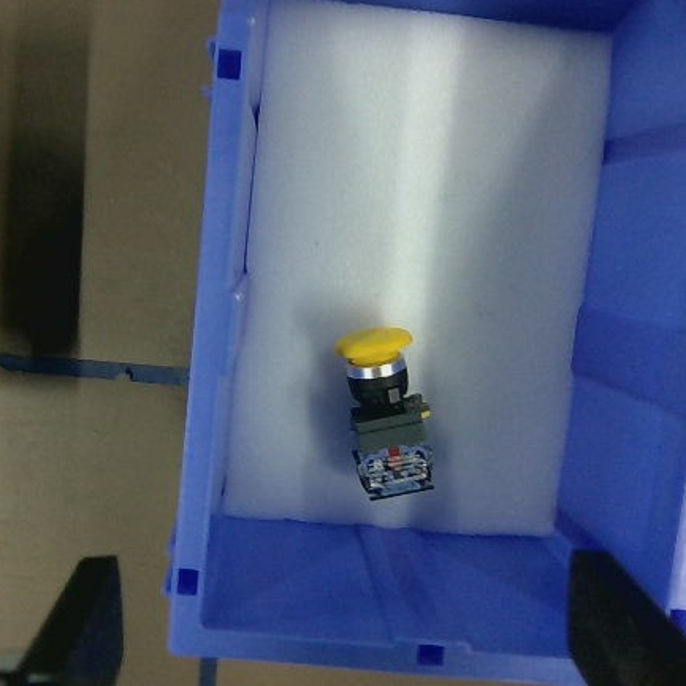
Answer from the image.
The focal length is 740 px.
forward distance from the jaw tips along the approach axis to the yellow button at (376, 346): 18.5 centimeters.
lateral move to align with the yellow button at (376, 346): Right: 2.9 centimeters.
